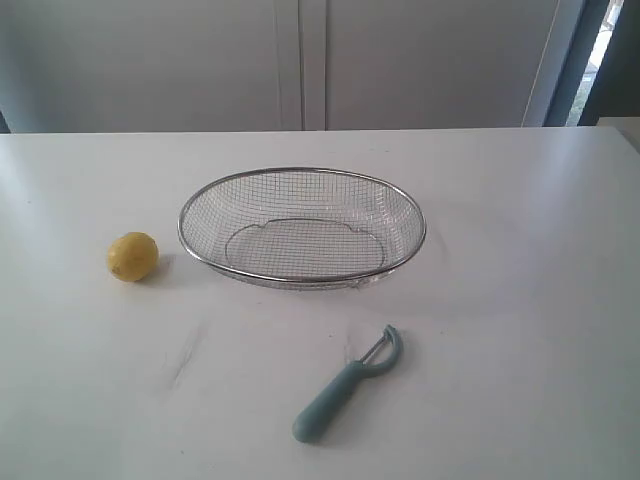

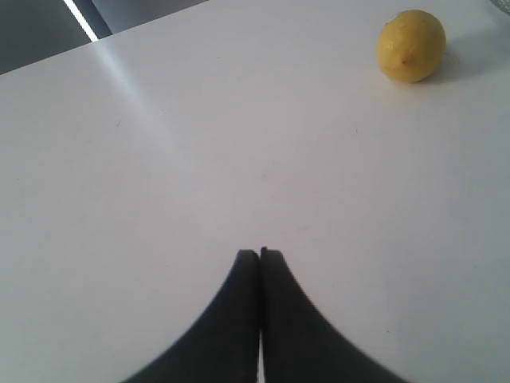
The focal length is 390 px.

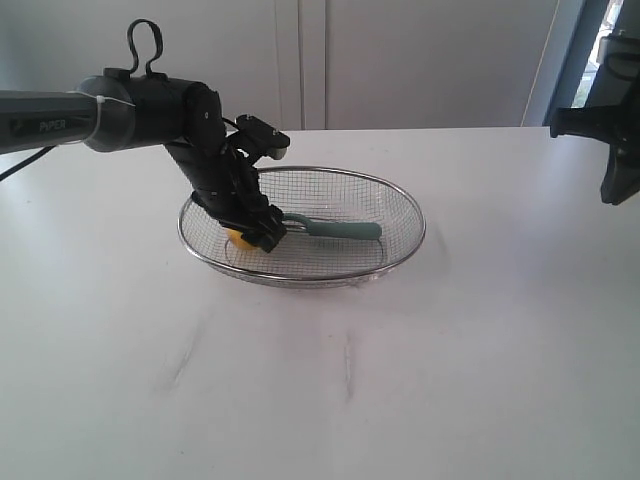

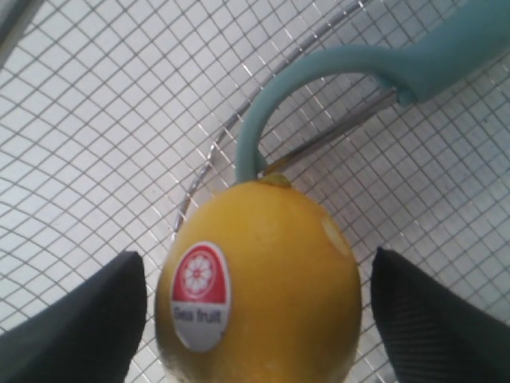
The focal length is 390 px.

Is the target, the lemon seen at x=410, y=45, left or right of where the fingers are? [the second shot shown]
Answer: Right.
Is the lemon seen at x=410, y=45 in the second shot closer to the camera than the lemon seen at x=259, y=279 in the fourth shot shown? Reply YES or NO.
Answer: NO.
